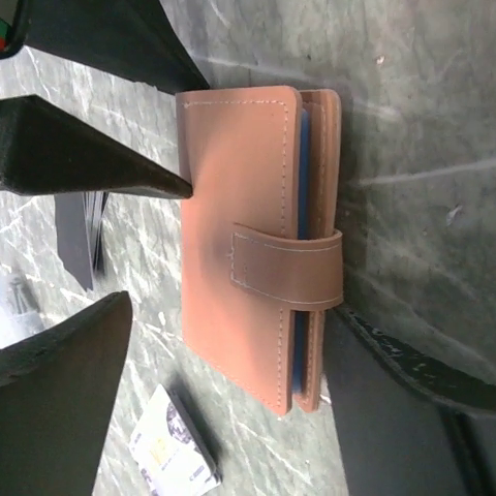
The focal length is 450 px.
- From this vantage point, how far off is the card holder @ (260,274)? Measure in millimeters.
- 141 millimeters.
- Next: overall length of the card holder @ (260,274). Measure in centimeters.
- It measures roughly 10.1 centimeters.
